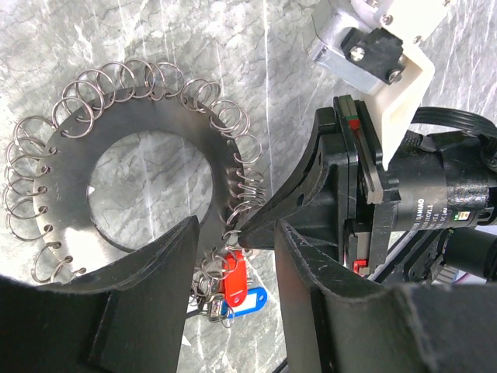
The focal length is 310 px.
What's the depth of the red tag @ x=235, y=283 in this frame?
25.5 centimetres
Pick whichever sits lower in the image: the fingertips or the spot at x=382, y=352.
the spot at x=382, y=352
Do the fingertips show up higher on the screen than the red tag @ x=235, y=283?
yes
